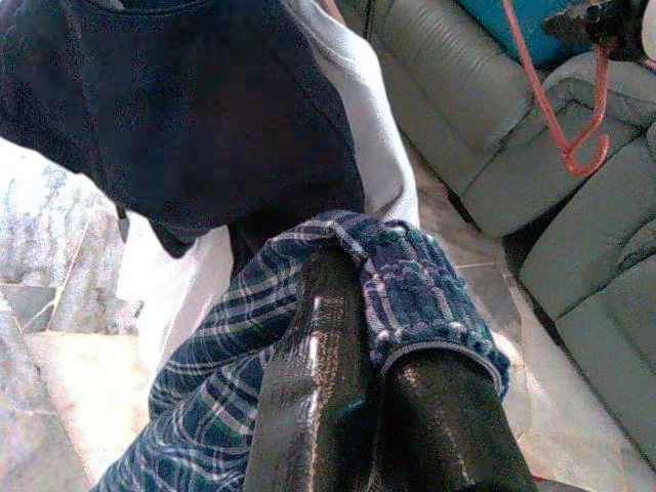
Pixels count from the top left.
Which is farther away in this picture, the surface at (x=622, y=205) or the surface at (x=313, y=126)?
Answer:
the surface at (x=622, y=205)
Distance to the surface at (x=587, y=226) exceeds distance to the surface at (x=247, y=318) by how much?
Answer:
0.823 metres
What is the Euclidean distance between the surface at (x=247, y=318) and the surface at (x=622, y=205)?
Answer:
0.994 metres
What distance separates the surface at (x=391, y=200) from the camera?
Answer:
0.253 metres
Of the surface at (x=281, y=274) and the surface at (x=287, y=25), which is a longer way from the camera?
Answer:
the surface at (x=287, y=25)
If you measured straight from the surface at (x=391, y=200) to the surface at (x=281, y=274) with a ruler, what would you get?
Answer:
0.160 metres
